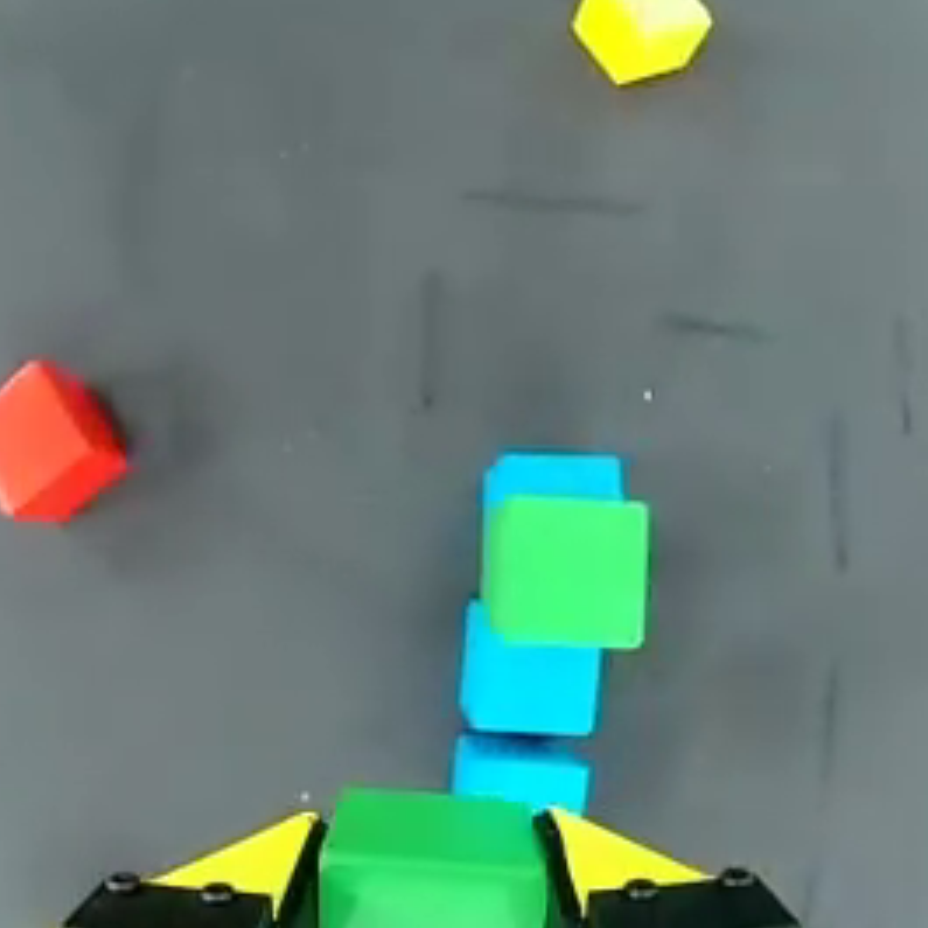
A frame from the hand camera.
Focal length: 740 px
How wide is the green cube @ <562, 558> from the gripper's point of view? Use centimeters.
3.3

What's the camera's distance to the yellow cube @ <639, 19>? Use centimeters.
18.2

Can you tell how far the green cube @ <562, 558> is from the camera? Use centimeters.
14.6

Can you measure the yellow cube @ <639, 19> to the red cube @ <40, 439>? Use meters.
0.213

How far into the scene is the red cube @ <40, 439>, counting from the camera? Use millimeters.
164

